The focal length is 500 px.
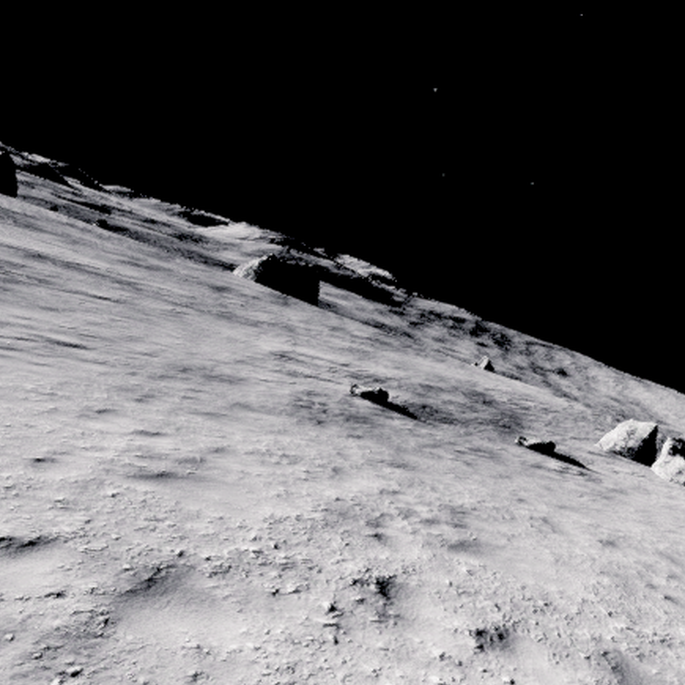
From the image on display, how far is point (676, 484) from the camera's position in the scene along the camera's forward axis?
22.3 metres

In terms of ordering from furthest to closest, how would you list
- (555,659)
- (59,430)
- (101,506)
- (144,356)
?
(144,356), (59,430), (101,506), (555,659)

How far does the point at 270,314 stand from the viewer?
134 ft

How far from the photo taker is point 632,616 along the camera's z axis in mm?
5748

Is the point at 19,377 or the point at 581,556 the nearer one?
the point at 581,556

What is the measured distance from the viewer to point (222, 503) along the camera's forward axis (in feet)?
19.4

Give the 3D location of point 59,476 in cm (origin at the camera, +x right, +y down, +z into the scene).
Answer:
(-313, 150, 541)

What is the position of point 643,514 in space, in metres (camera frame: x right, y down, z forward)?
(7.92, 4.59, 13.21)

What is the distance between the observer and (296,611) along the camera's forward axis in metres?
3.97

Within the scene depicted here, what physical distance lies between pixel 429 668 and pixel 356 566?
5.19ft

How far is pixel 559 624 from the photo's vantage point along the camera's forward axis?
502 cm

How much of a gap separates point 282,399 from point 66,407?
6977mm

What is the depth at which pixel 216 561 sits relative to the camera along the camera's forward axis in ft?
14.7

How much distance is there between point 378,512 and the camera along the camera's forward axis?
7.20m

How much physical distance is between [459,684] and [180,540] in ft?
8.92

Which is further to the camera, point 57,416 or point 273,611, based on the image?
point 57,416

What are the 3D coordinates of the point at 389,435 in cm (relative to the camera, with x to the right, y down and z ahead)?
(132, 270, 1419)

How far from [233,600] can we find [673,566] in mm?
8151

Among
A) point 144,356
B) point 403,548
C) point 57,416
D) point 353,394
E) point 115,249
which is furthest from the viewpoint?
point 115,249

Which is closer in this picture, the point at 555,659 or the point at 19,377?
the point at 555,659

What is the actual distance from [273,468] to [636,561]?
6233mm

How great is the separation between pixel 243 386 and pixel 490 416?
52.1 feet

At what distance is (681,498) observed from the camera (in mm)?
18384
